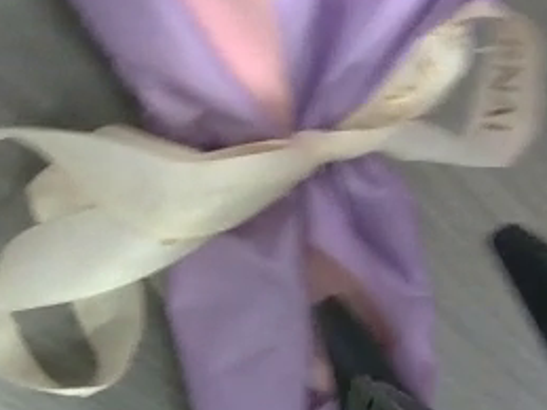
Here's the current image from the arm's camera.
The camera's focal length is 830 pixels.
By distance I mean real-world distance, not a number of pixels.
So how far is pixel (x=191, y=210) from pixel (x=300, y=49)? roughly 6.4 centimeters
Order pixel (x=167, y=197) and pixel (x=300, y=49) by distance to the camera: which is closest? Pixel (x=167, y=197) is closer.
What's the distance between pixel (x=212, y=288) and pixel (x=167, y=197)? About 5.2 centimeters.
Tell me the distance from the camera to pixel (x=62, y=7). The camera is 25.0 centimeters from pixel (x=62, y=7).
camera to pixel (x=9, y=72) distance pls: 24.2 centimeters.
